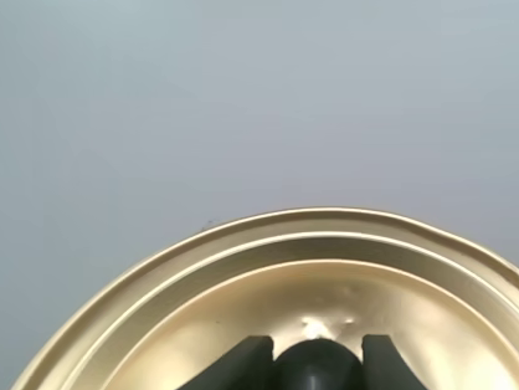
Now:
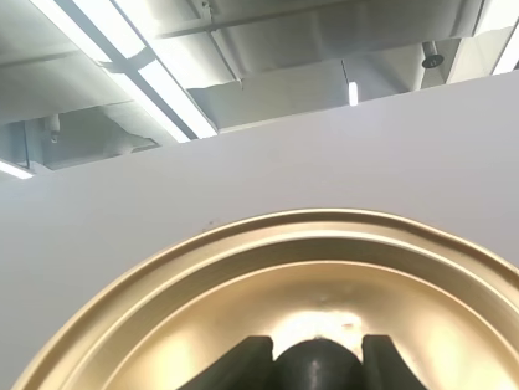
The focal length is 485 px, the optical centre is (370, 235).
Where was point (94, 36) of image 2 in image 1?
out of view
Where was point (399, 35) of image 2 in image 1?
out of view
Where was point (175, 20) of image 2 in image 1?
out of view
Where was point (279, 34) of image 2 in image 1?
out of view
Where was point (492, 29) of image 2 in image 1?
out of view
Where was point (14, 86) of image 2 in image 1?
out of view
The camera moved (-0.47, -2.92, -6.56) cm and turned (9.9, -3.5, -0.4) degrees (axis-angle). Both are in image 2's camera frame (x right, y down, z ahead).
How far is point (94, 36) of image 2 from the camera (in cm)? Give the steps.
Same point in image 1: out of view, so can't triangulate
Depth by eye ≈ 188.8 cm
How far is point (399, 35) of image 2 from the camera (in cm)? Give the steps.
Same point in image 1: out of view, so can't triangulate
Depth by eye ≈ 259.3 cm
